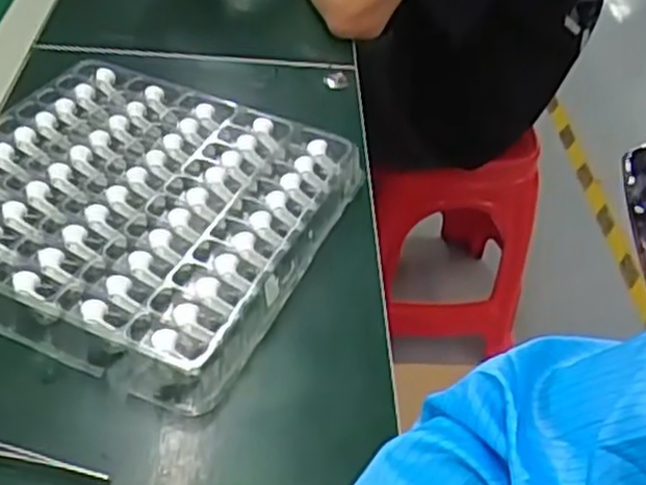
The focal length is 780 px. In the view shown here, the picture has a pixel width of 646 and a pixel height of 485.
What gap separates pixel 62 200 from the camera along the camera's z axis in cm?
52.3

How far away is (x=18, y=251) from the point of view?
1.604 ft

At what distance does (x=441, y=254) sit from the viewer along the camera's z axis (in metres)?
1.634

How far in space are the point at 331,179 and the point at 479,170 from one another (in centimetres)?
64.6

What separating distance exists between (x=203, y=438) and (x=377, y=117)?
0.750m

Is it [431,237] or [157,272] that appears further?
[431,237]

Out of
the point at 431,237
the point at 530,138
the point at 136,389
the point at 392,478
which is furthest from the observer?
the point at 431,237

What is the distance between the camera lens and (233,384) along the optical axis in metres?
0.441

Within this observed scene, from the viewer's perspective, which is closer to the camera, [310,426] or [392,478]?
[392,478]

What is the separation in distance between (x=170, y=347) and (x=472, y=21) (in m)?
0.697

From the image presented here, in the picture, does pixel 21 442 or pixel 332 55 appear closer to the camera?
pixel 21 442

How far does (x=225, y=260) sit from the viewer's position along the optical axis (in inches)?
18.89

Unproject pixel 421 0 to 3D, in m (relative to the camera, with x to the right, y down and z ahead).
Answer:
(0.113, -0.277, 0.900)

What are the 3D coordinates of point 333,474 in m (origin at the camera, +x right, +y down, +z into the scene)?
(0.005, 0.122, 0.411)

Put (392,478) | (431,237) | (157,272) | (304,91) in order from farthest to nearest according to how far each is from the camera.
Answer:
1. (431,237)
2. (304,91)
3. (157,272)
4. (392,478)

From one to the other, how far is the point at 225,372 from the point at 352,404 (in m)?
0.075

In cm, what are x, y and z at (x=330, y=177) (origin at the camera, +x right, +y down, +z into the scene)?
(0.5, -4.8, 57.6)

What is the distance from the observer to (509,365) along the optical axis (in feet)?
1.194

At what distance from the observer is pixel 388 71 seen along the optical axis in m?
1.008

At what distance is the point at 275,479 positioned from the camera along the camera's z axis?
0.405 m

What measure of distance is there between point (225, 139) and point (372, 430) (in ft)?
0.873

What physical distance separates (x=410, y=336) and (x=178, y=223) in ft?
2.853

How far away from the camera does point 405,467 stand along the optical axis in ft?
1.165
